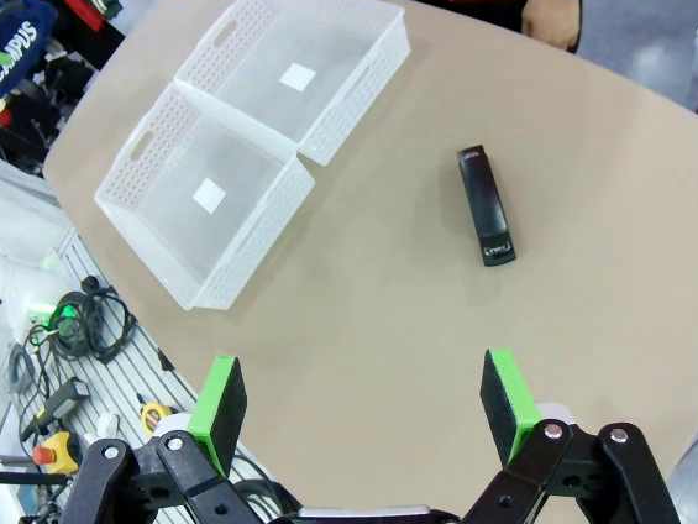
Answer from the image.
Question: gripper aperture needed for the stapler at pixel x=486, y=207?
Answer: around 1.2 inches

